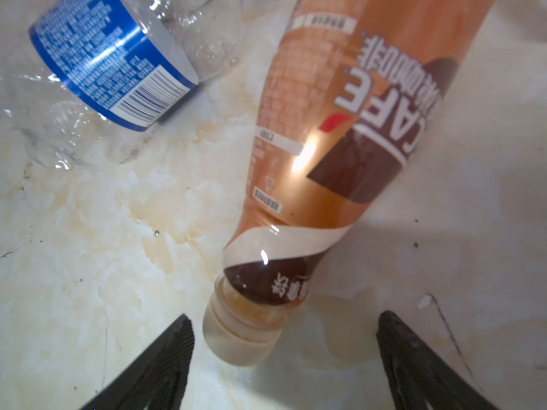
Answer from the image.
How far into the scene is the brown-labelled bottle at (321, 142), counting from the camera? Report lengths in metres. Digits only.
0.062

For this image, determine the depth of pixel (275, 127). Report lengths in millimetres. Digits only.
69

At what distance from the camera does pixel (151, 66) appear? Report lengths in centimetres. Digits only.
10.4

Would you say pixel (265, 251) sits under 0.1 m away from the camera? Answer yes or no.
yes

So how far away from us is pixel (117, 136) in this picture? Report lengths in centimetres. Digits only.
12.7

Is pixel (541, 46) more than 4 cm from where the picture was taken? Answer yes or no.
yes

